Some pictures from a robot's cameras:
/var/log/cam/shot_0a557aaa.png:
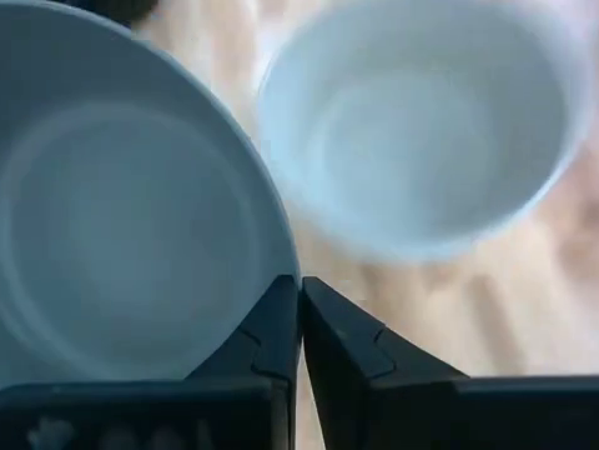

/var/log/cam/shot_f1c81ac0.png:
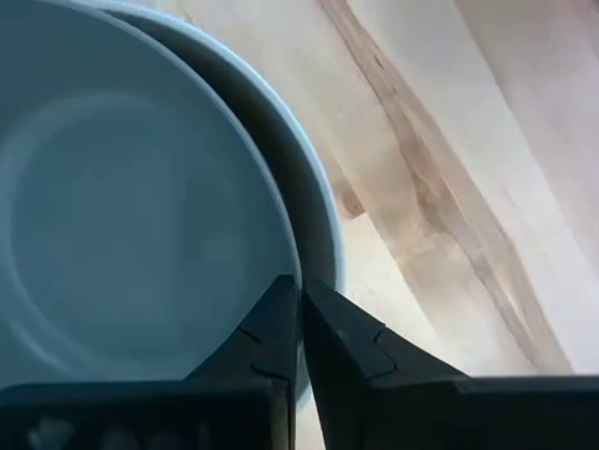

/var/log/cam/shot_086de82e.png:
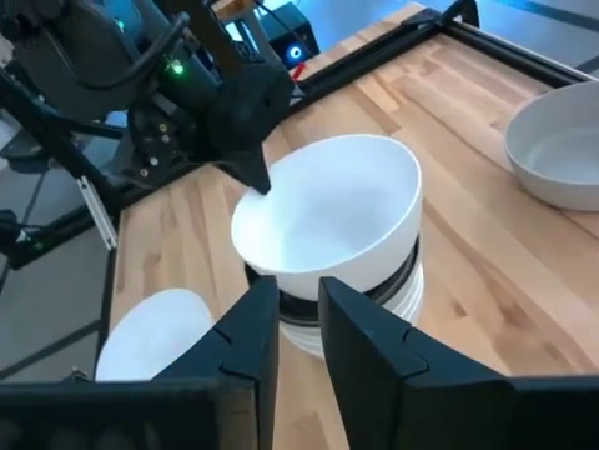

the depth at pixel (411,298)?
approximately 344 mm
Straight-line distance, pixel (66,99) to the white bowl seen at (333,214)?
approximately 229 mm
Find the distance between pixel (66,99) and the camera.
approximately 224 mm
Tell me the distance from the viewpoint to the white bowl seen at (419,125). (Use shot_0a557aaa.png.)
approximately 291 mm
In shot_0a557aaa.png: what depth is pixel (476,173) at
approximately 272 mm
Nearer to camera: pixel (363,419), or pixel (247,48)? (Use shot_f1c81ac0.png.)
pixel (363,419)
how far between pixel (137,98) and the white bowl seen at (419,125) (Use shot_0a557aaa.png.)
approximately 211 mm
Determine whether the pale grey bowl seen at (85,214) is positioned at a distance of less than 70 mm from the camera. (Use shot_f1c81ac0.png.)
no
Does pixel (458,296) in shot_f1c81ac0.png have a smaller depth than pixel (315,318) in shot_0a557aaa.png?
no
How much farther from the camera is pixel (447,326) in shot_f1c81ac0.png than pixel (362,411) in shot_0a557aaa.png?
177 mm
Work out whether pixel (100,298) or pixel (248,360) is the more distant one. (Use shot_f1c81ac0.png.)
pixel (100,298)
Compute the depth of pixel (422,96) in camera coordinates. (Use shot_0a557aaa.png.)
approximately 289 mm
